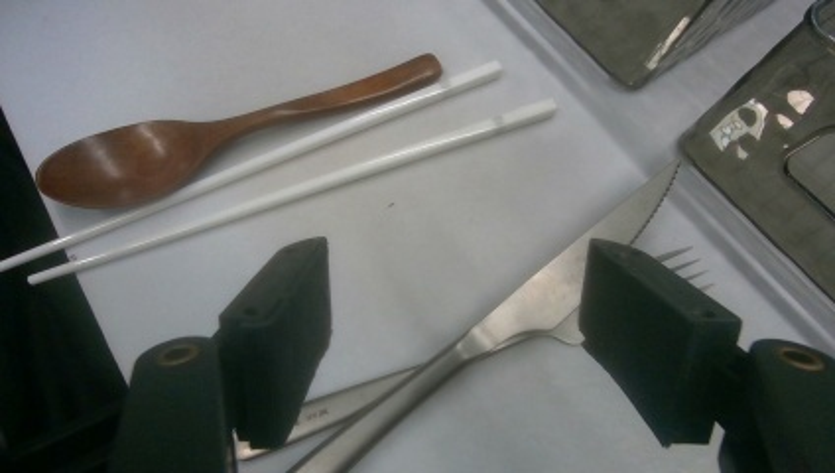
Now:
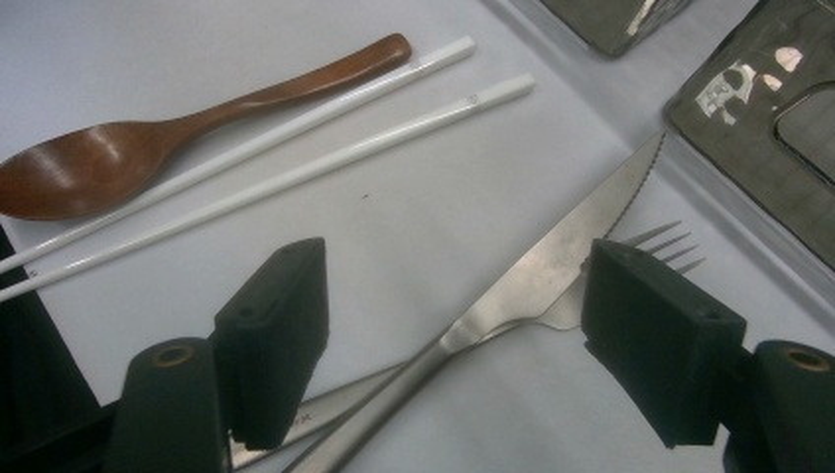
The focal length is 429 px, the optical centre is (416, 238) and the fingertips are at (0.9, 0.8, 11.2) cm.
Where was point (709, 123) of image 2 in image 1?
[722, 156]
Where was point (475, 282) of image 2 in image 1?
[490, 294]
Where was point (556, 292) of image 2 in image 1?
[569, 308]
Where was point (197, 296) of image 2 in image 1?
[226, 288]
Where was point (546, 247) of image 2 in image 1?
[561, 264]
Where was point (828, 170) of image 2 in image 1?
[833, 208]
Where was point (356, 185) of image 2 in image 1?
[383, 194]
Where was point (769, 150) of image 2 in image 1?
[778, 186]
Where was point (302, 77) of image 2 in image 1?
[337, 89]
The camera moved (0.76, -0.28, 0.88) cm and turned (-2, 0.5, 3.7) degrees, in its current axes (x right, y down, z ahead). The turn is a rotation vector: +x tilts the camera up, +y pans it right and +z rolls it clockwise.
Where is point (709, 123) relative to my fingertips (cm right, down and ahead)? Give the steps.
Match in image 1: (722, 156)
Lens distortion: small
With the camera's turn undone = (722, 156) rotated by (2, -0.5, -3.7) degrees = (712, 121)
Disparity in x = 712 - 709 = 3 px, too small to triangulate
Depth by eye ≈ 18.0 cm
Right of the camera ≈ 12.5 cm
Down from the camera ≈ -4.9 cm
From the fingertips = (right, down, depth) - fingertips = (12.5, -4.9, 18.0) - (0.9, 0.8, 11.2) = (11.6, -5.7, 6.8) cm
Would closing now pinch that exact spot? no
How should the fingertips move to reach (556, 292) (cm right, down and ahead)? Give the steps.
Match in image 1: (569, 308)
Lens distortion: small
With the camera's turn undone = (569, 308) rotated by (2, -0.5, -3.7) degrees = (568, 283)
Disparity in x = 568 - 556 = 12 px
Pixels from centre = 568 - 416 = 152 px
Depth = (focal length · move right - pixels from centre · move ahead) / disparity = (429 · 0.76 - 152 · 0.88) / 12 = (326.04 - 133.76) / 12 = 192.28 / 12 = 16.0 cm
Right of the camera = (x - centre x) · depth / focal length = (556 - 416) · 16.0 / 429 = 5.2 cm
Down from the camera = (y - centre y) · depth / focal length = (292 - 238) · 16.0 / 429 = 2.0 cm
From the fingertips = (right, down, depth) - fingertips = (5.2, 2.0, 16.0) - (0.9, 0.8, 11.2) = (4.3, 1.2, 4.8) cm
Would closing now pinch that exact spot? no
